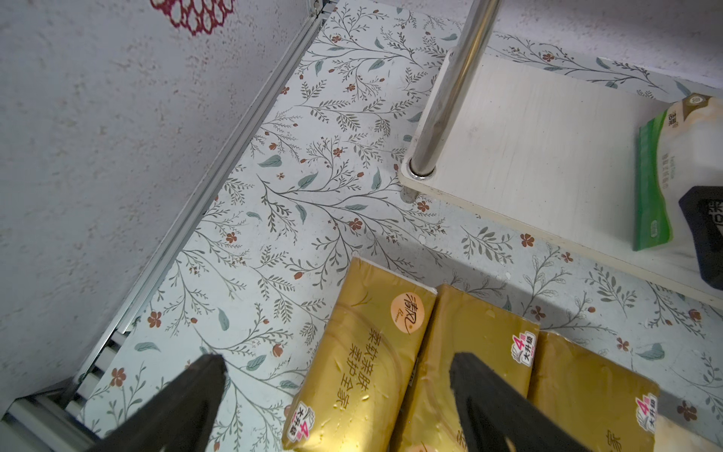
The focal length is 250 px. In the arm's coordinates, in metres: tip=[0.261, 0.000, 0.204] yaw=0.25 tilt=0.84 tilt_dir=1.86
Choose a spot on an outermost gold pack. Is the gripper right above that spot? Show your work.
Outermost gold pack: at (372, 337)
Spot straight below the gripper: (350, 345)
Gap right in the picture: about 0.017 m
Gap up in the picture: about 0.006 m
Picture right, in the arm's axes = (cos(yaw), sin(yaw)) = (cos(0.25), sin(0.25)) = (0.969, 0.247)
Picture up, in the arm's axes = (-sin(yaw), cos(yaw)) = (-0.247, 0.969)
Move = gap right * picture right + gap up * picture up = 0.017 * (0.969, 0.247) + 0.006 * (-0.247, 0.969) = (0.015, 0.010) m
Goal = tip + move = (0.261, 0.000) + (0.015, 0.010) = (0.276, 0.010) m
Distance to move = sqrt(0.015^2 + 0.010^2) = 0.018 m
Lined up (within 0.02 m)? 0.018 < 0.02, so yes
